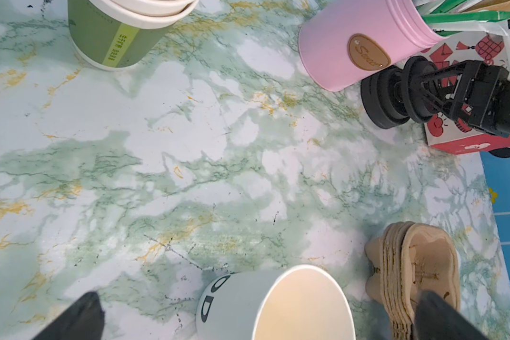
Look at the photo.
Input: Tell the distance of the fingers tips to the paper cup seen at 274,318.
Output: 8.9 inches
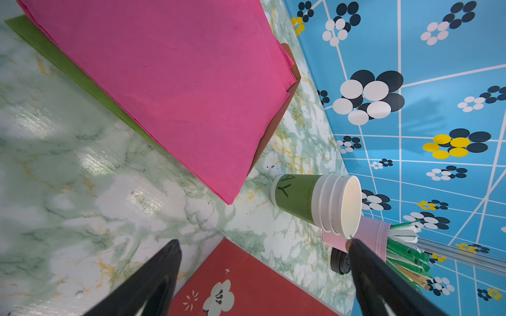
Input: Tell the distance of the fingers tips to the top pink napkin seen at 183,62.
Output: 6.6 inches
